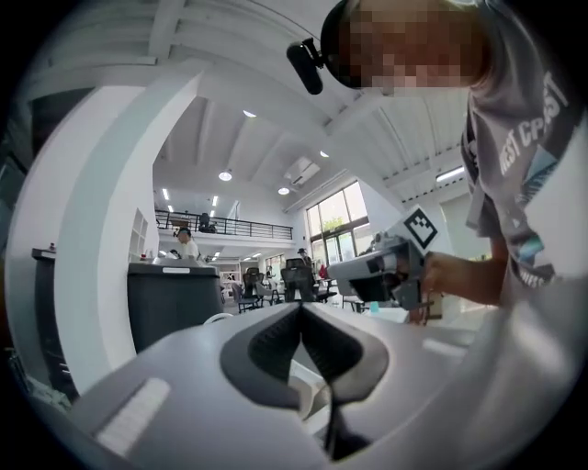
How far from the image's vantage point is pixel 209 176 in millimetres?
4974

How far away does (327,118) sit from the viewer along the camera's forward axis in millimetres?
1379

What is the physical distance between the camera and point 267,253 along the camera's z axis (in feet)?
22.92

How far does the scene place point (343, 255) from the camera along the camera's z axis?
18.748ft

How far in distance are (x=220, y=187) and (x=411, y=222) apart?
656.9 cm

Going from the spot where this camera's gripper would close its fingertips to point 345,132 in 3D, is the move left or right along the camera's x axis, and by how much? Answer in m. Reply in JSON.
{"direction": "right", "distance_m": 0.654}

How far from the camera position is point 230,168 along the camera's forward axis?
512.1cm

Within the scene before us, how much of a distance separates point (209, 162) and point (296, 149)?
3.49 metres

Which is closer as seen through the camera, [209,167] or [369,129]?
[369,129]

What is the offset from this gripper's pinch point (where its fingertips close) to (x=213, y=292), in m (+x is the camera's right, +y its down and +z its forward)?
(-0.489, 0.279, 0.592)

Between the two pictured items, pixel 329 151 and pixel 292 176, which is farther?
pixel 292 176

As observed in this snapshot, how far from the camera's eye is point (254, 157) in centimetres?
486.8

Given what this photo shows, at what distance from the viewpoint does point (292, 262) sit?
88.92 inches

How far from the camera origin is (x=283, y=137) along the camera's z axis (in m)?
4.01

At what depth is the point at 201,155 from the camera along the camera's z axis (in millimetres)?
4182

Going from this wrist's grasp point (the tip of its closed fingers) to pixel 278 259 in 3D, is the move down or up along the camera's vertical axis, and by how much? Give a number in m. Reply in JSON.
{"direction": "down", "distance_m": 1.139}

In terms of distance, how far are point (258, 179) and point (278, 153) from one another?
1.71 meters

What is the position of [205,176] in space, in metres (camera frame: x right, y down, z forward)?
(-3.762, -2.426, 4.875)

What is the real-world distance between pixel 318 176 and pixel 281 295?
16.488 feet

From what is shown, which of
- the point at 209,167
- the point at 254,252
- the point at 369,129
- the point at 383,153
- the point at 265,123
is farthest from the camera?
the point at 254,252

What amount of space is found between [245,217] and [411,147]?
618.6 cm

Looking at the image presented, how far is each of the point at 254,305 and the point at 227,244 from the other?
3.36 meters

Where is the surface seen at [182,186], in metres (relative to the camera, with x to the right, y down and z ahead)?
(-4.565, -1.945, 4.461)

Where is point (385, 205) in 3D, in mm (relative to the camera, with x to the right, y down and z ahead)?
(3009, -1021, 4172)

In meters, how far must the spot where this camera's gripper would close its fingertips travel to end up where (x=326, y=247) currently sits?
6.42

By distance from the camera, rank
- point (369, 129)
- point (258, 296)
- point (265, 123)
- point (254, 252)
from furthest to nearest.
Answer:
point (254, 252), point (265, 123), point (258, 296), point (369, 129)
